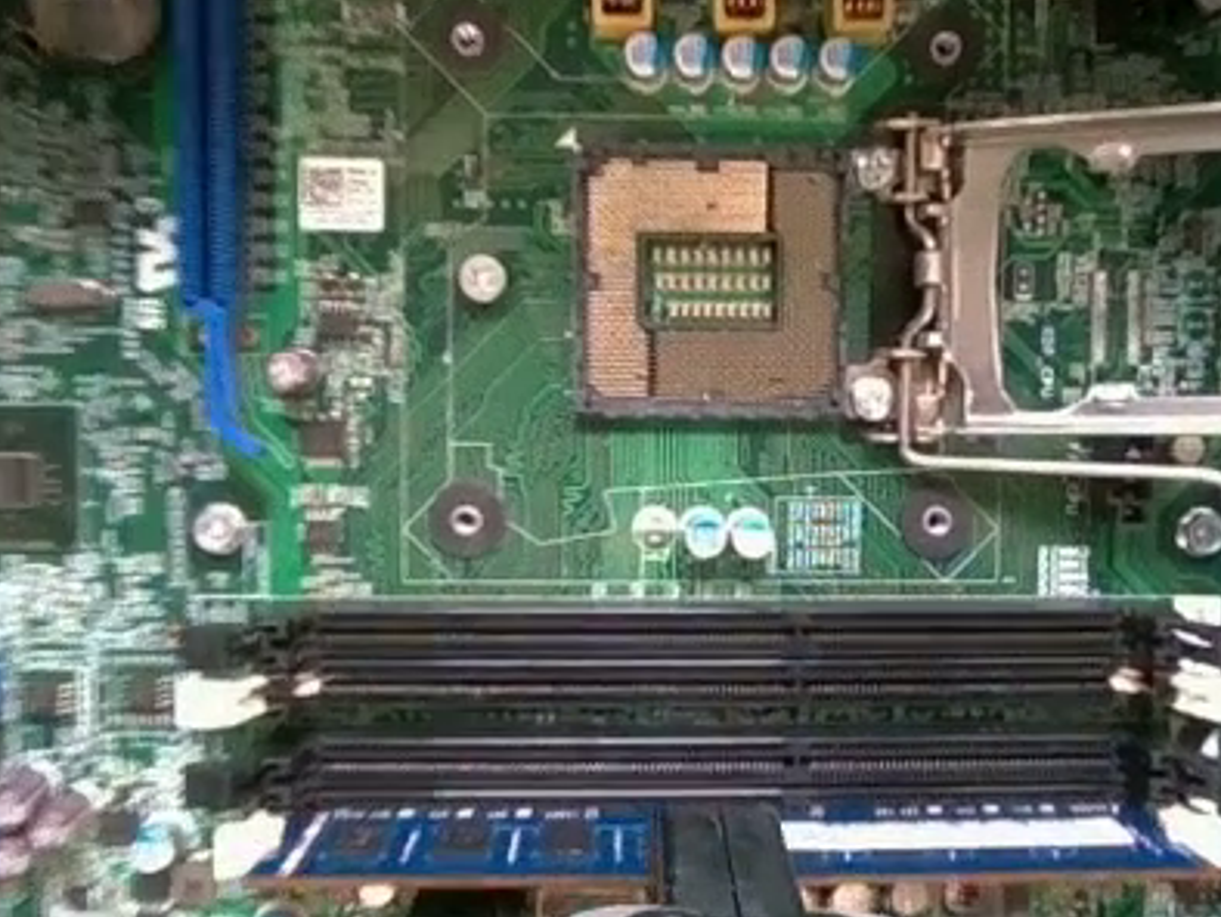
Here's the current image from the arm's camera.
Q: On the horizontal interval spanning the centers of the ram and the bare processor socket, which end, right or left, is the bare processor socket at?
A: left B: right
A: B
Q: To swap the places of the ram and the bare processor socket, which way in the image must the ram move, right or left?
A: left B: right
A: B
